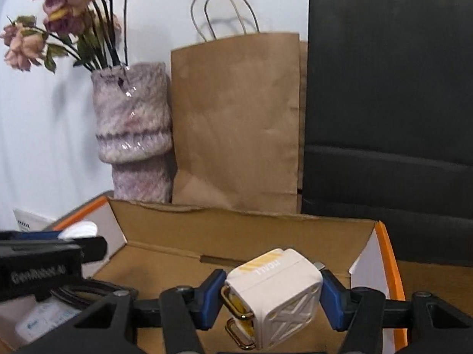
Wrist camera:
> how wide the cream cube-shaped case at pixel (275, 287) is (inches)?
1.7 inches or so.
> Tell me how far into the scene the white packet at pixel (43, 319) sits, measured from the camera. Report lengths in inches.
Looks like 6.4 inches.
> How far off is the cream cube-shaped case at pixel (275, 287) from the white packet at pixel (43, 319) (inches)?
Around 7.9 inches, point to point.
> Depth to the cream cube-shaped case at pixel (275, 287), please. Report lengths in inches.
Its depth is about 4.8 inches.
